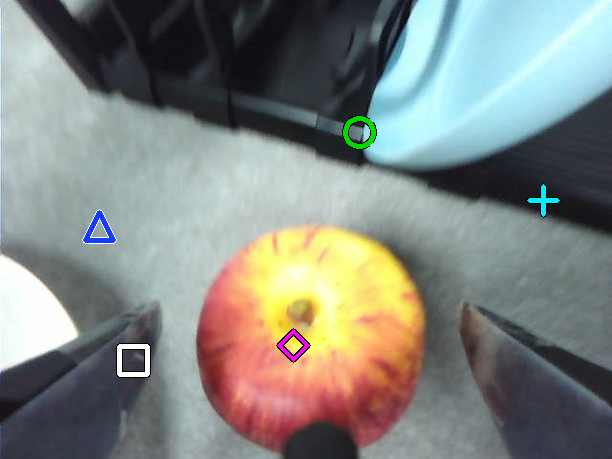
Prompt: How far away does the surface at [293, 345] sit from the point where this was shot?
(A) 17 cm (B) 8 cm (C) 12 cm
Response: (C) 12 cm

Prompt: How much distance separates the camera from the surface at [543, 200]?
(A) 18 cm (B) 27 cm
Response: (A) 18 cm

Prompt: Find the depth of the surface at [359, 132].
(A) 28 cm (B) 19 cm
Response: (B) 19 cm

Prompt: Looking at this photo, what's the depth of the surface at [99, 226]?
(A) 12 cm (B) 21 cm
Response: (B) 21 cm

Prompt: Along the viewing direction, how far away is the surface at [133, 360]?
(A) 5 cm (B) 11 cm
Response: (B) 11 cm

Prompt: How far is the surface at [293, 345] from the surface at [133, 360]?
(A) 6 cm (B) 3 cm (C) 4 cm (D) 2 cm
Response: (C) 4 cm

